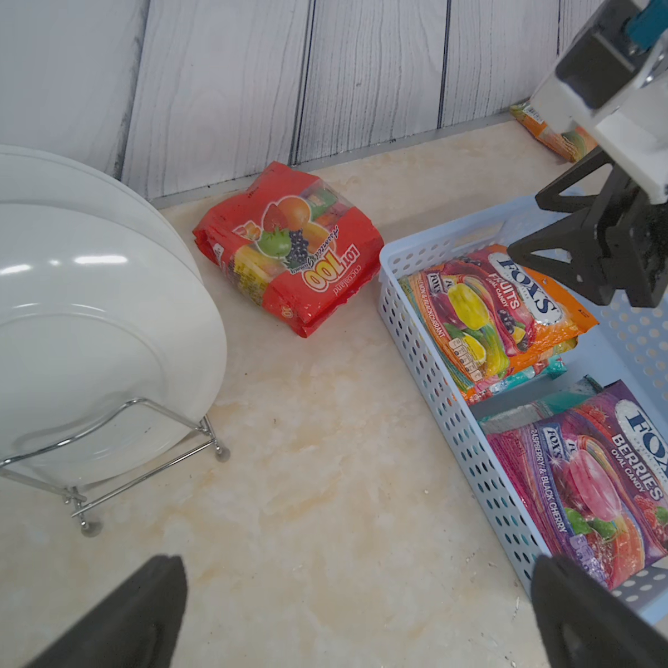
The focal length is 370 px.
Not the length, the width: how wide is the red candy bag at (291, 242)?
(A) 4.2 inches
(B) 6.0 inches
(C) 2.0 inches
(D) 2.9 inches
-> (B) 6.0 inches
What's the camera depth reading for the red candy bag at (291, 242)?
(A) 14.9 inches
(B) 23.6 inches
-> (A) 14.9 inches
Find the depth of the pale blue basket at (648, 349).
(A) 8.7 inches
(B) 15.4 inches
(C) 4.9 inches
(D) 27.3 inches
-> (B) 15.4 inches
